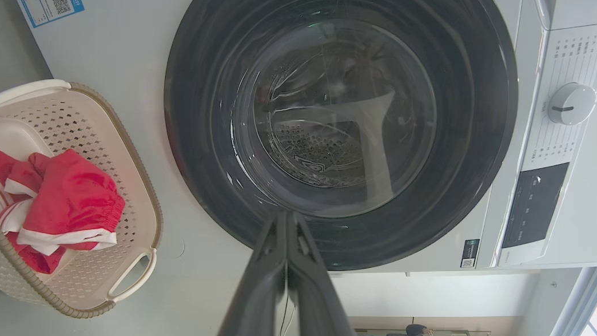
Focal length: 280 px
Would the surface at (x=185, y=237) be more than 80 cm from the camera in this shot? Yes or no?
No.
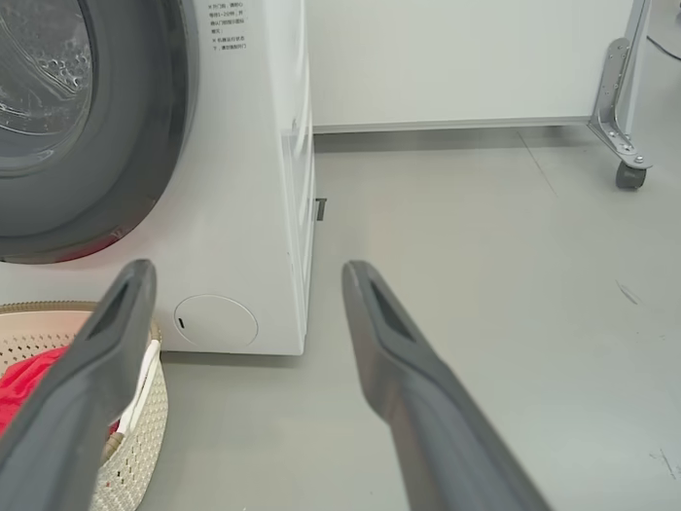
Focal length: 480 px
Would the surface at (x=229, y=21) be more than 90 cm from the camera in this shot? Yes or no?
No.
